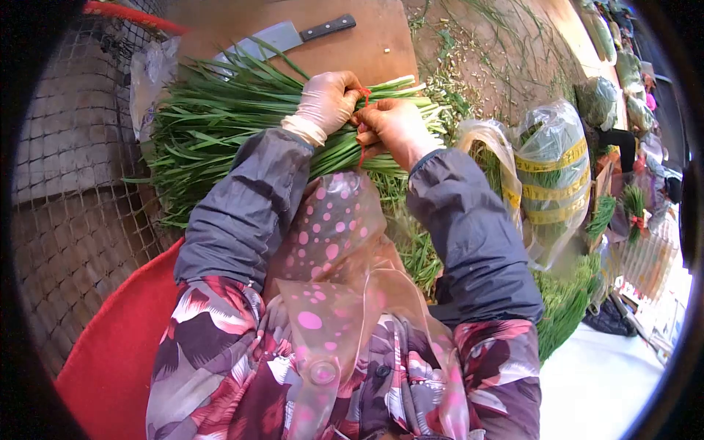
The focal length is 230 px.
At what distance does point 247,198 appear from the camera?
0.208 metres

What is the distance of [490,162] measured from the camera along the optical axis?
27.88 inches

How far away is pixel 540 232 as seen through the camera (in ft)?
2.380

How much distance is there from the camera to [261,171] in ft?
0.656

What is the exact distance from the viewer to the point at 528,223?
0.790 m

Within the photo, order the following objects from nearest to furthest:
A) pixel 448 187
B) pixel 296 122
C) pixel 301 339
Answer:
1. pixel 301 339
2. pixel 448 187
3. pixel 296 122

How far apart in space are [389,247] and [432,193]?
0.360 metres

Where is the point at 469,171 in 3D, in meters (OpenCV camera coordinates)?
(0.123, -0.051, 0.217)

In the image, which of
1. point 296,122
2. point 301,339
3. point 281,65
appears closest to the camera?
point 301,339

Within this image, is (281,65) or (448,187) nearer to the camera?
(448,187)

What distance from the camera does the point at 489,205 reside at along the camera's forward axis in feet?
0.651

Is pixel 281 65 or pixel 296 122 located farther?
pixel 281 65

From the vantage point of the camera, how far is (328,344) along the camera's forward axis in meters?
0.165

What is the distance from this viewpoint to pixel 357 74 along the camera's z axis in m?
0.332

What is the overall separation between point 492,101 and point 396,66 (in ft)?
1.908

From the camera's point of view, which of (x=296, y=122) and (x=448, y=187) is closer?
(x=448, y=187)

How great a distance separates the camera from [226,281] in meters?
0.175

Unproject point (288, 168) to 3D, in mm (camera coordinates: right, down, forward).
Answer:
(-69, -53, 226)

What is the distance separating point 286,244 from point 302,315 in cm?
14.5

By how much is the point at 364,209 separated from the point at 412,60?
0.989 ft

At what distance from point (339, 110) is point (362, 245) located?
0.195 metres

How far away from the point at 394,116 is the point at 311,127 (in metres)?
0.093

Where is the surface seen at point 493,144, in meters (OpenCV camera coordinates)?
(0.424, -0.228, 0.565)
